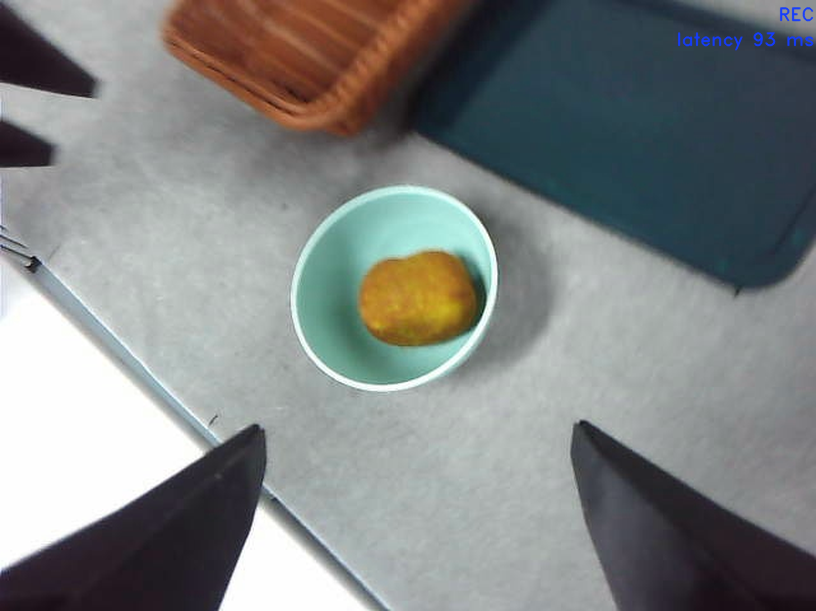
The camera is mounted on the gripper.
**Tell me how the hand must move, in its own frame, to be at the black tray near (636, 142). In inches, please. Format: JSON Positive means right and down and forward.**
{"right_in": 5.3, "down_in": -1.4, "forward_in": 10.3}

